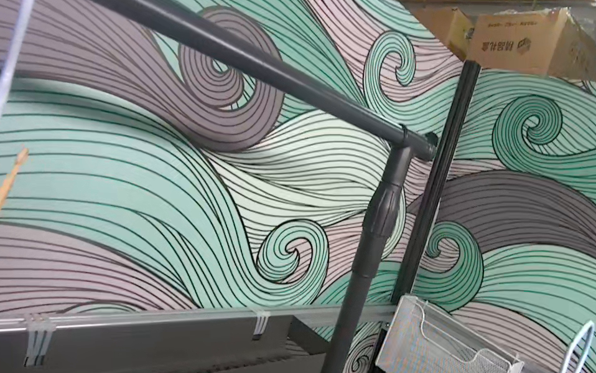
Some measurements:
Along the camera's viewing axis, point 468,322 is 81.1 cm out.
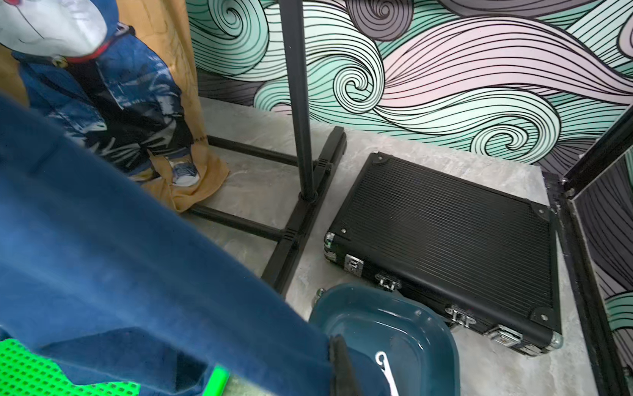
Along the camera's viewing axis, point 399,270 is 32.8 cm out.
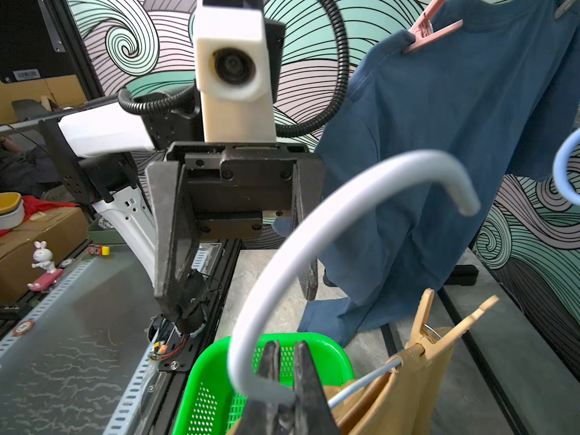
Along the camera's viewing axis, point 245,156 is 16.6 cm out.
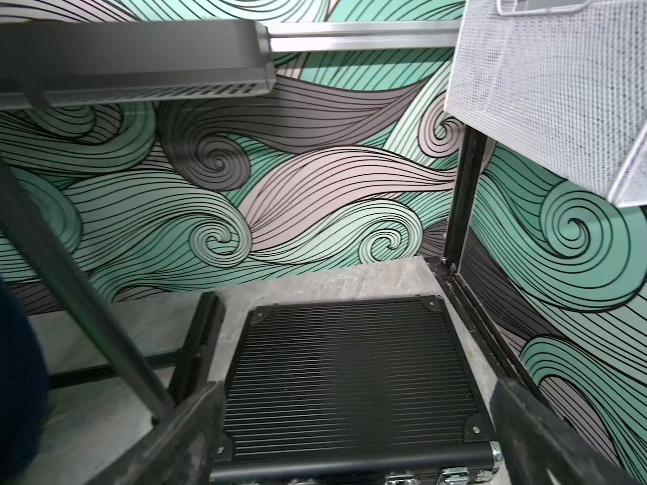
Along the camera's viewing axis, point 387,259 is 58.6 cm out.
